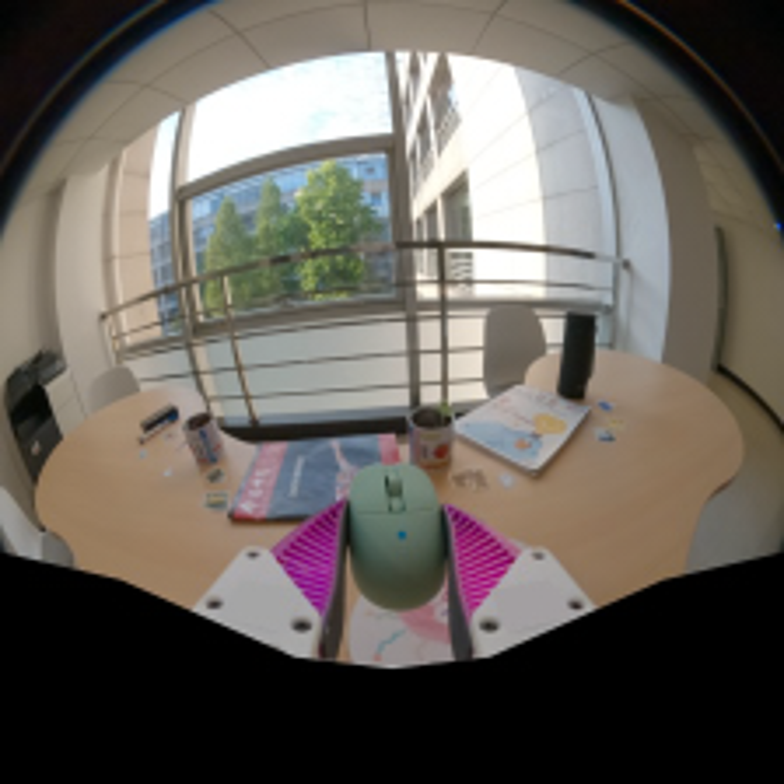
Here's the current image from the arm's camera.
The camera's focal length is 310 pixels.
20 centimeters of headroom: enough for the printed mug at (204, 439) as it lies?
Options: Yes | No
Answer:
Yes
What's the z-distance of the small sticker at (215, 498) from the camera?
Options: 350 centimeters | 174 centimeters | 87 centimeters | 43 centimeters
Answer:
43 centimeters
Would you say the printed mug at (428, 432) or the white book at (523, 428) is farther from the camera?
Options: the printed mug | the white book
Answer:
the white book
